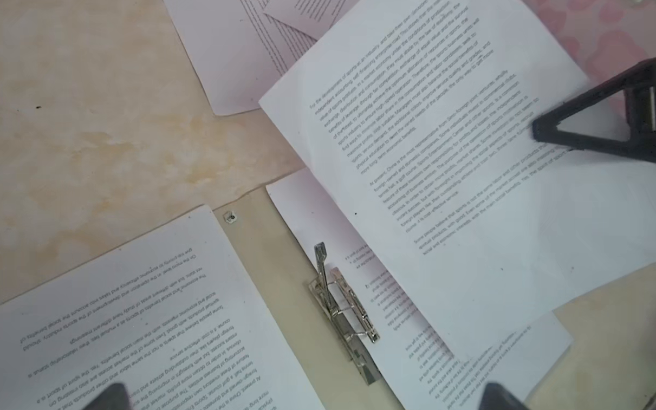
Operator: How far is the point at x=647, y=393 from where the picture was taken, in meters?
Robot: 0.425m
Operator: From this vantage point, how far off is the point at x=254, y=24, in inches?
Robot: 18.8in
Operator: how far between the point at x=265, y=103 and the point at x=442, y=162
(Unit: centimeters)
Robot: 16.1cm
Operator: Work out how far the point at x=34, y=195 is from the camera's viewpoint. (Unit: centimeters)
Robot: 30.7cm
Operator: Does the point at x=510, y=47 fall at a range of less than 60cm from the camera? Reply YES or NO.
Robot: YES
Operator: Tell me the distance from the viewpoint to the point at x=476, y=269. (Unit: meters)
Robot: 0.322m
